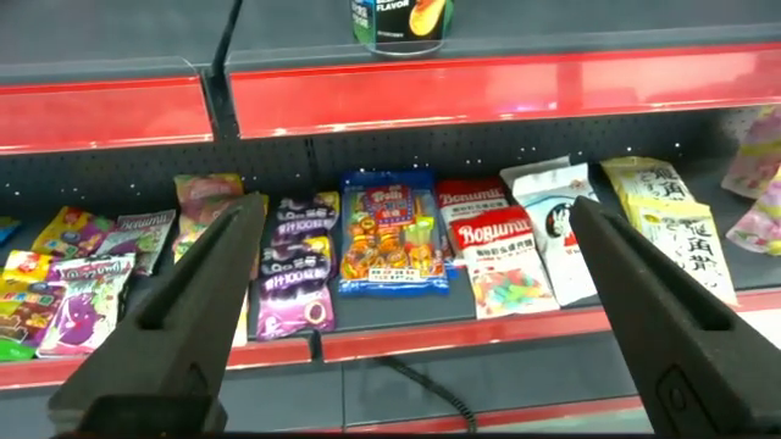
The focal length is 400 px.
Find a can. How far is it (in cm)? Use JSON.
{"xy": [399, 26], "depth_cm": 23.8}
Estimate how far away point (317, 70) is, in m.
0.248
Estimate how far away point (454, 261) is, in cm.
63.1
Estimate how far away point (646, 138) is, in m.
0.745
